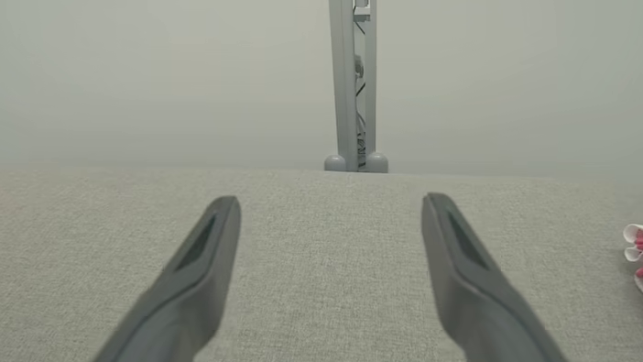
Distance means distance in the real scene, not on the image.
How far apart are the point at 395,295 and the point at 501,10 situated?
0.503 metres

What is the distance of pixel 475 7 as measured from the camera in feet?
2.115

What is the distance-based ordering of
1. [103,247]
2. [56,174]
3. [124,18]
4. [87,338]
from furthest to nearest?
1. [124,18]
2. [56,174]
3. [103,247]
4. [87,338]

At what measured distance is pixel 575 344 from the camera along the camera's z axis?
0.277 meters

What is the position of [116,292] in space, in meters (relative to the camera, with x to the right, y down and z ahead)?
(-0.151, 0.082, 0.335)

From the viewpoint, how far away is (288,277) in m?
0.340

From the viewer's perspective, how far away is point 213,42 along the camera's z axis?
0.726 metres

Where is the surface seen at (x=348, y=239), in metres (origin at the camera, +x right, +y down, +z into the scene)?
(0.022, 0.048, 0.377)

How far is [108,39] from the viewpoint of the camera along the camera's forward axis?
752 mm

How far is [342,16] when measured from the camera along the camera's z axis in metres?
0.679

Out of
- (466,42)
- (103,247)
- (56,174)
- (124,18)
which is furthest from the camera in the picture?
(124,18)

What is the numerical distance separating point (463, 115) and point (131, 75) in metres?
0.567

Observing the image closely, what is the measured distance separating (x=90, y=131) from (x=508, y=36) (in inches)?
29.50

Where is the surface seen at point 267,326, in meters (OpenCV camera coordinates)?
(-0.035, 0.095, 0.300)

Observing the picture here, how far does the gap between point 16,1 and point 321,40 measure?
20.49 inches

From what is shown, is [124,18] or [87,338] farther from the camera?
[124,18]

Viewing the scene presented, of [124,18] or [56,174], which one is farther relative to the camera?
[124,18]

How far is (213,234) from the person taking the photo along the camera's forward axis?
0.091 m

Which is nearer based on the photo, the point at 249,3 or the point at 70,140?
the point at 249,3

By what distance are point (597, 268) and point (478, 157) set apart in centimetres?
45.1

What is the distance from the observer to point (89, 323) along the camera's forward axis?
1.023 ft

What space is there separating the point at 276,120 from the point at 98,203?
1.236 feet

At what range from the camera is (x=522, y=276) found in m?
0.330
